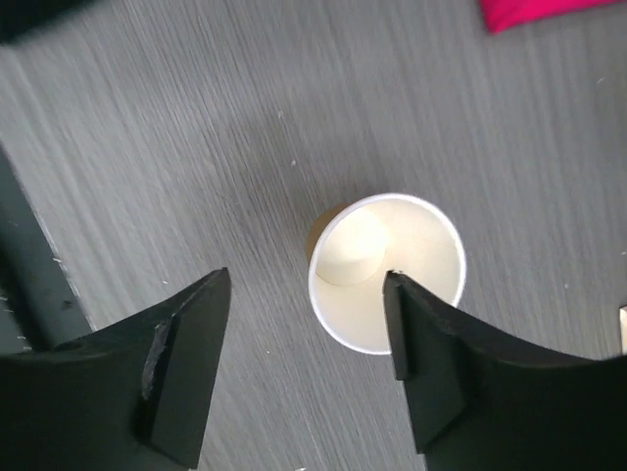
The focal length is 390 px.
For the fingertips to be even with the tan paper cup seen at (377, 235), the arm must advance 0.108 meters.
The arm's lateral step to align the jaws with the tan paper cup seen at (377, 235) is 0.050 meters to the right.
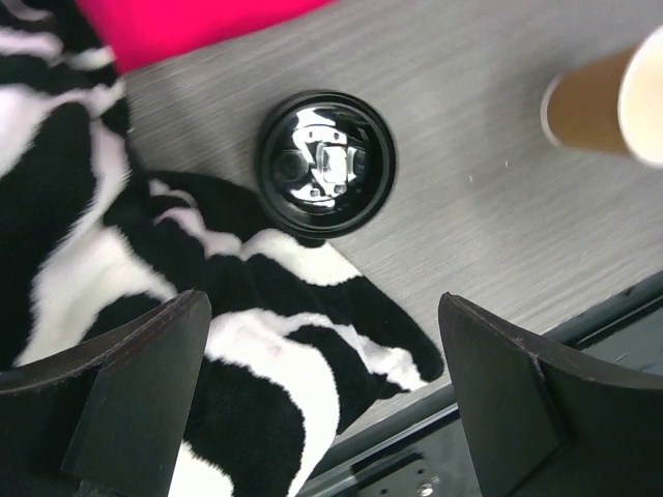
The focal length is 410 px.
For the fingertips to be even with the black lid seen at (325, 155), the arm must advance 0.132 meters.
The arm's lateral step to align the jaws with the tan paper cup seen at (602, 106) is 0.184 meters to the right.
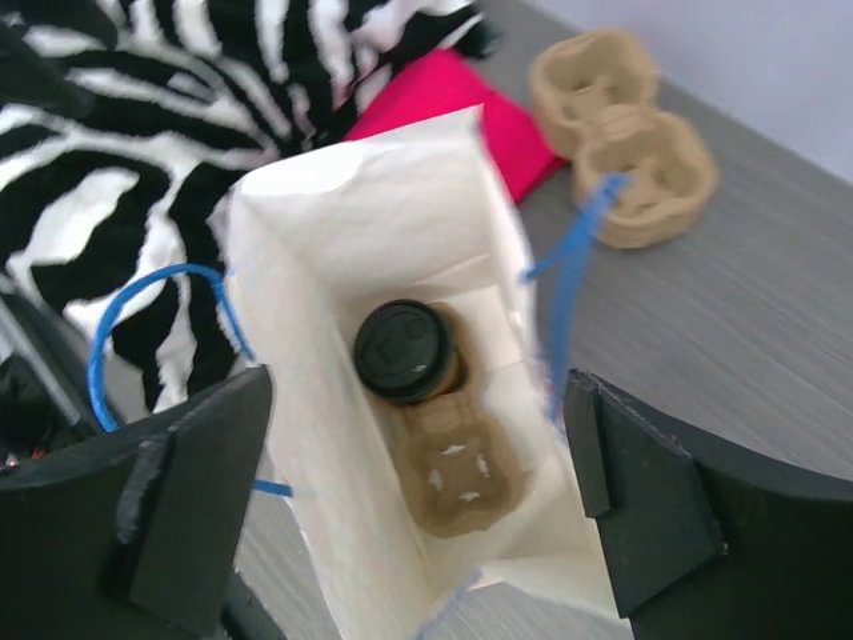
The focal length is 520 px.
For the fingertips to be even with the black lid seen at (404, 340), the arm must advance 0.184 meters.
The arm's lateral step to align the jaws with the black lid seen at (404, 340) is 0.018 meters to the left.
